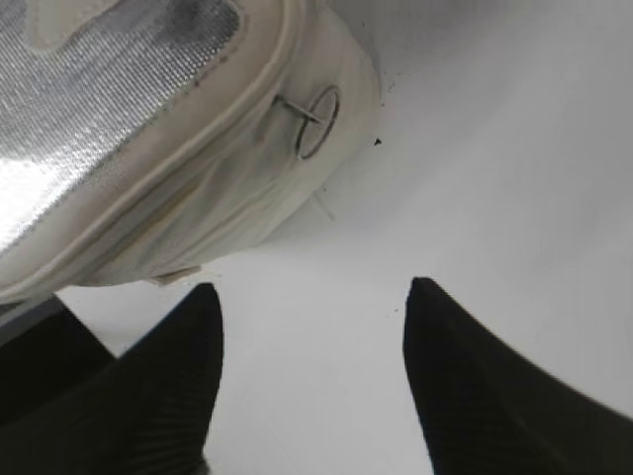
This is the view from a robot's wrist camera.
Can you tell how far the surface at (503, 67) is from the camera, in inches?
That's 9.0 inches.
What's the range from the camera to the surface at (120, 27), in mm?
That's 134 millimeters.
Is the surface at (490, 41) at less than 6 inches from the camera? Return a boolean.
False
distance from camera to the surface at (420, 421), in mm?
It's about 110 millimeters away.
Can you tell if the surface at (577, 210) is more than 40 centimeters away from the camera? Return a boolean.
False
